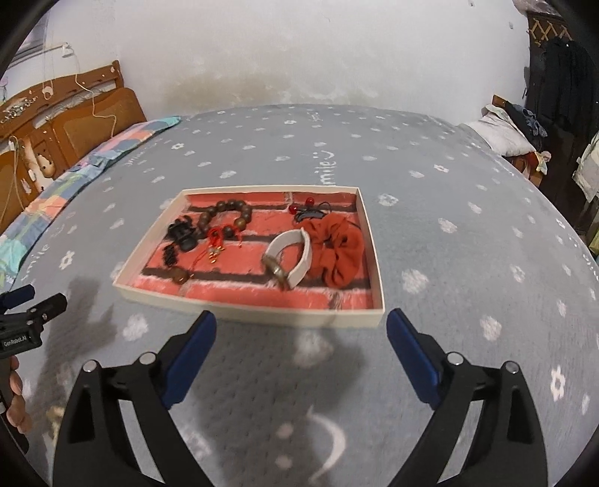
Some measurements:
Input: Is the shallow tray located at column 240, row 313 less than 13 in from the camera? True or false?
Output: True.
